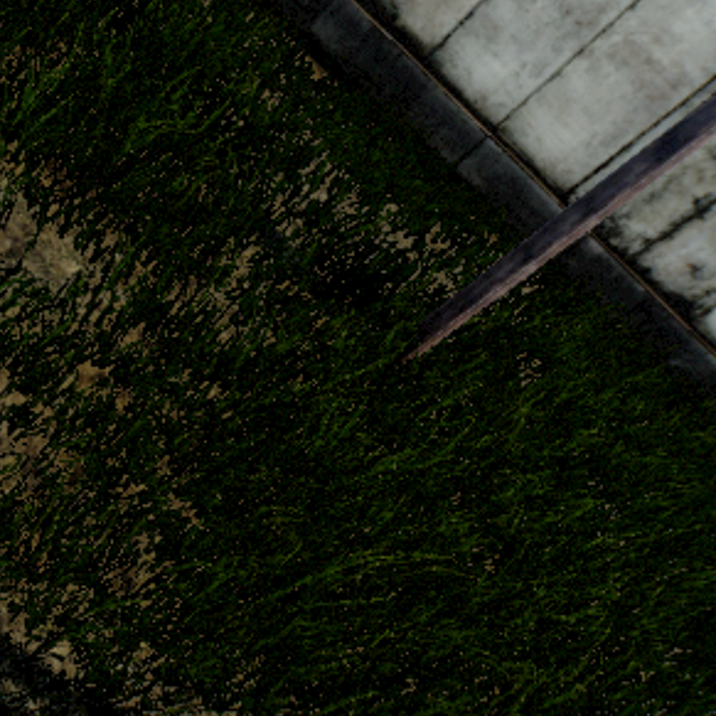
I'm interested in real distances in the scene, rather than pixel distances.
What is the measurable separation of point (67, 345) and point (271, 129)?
4.02 metres

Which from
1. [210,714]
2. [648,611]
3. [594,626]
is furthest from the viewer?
[648,611]

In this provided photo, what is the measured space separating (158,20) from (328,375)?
3.77 meters

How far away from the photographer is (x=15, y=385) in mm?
3718

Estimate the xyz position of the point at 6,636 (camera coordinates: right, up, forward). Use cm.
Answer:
(-145, -114, 317)

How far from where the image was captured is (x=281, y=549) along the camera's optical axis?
428 cm

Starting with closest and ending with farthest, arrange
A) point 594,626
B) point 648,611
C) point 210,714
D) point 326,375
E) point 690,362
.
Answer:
point 210,714 → point 326,375 → point 594,626 → point 648,611 → point 690,362

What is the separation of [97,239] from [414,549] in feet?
9.02

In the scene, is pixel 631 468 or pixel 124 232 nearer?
pixel 124 232

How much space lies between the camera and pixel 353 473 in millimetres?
5123

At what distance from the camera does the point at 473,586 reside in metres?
5.33

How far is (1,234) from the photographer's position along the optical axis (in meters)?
4.35

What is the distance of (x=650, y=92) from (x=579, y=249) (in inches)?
81.6

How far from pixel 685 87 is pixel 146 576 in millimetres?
8038

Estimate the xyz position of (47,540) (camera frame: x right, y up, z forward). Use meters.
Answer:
(-1.36, -0.79, 3.36)

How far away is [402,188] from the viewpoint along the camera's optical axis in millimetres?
8449

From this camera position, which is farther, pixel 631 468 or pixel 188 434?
pixel 631 468

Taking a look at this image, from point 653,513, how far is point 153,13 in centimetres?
662

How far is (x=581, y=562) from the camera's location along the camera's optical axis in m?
6.26

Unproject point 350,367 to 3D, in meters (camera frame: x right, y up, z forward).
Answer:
(-0.08, -0.06, 5.63)

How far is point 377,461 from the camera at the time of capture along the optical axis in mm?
5193

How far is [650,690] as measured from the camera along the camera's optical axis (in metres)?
6.35
